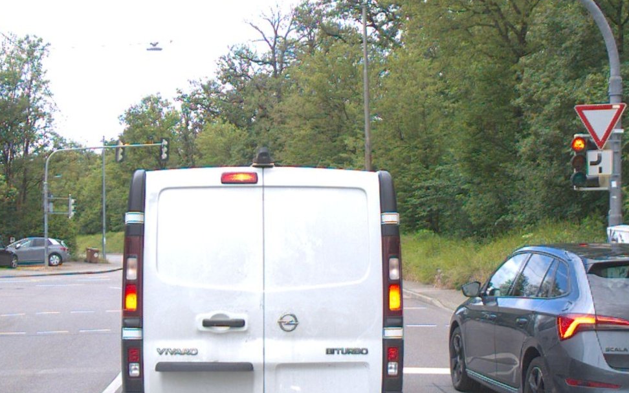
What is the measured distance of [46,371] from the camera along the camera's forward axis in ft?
39.3

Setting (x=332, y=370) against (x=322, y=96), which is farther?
(x=322, y=96)

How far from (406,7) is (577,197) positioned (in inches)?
344

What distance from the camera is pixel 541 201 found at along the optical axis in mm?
31039

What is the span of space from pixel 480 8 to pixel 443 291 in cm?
1317

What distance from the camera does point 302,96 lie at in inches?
2901

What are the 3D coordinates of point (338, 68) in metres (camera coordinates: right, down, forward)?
(1.56, -7.80, 67.70)

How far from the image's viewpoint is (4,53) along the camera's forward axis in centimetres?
7024

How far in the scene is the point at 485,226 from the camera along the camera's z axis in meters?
39.6

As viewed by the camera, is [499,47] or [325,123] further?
[325,123]

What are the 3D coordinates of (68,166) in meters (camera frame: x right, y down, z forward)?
(-16.31, -1.88, 68.58)

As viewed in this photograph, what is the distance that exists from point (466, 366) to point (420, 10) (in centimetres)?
2545

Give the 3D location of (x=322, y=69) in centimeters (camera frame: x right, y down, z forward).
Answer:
(51, -789, 6857)

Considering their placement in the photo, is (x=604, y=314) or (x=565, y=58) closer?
(x=604, y=314)

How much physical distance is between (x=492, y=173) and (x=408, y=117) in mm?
10223

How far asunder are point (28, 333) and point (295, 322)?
11.4m

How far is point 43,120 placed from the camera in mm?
67886

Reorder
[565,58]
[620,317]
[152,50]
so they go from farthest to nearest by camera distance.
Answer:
[152,50] → [565,58] → [620,317]

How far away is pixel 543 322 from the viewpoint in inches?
318

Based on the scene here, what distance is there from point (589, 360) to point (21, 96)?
215 ft

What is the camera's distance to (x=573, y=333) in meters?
7.56

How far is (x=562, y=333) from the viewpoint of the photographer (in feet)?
25.5

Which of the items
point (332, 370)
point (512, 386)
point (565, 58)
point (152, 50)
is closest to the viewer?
point (332, 370)
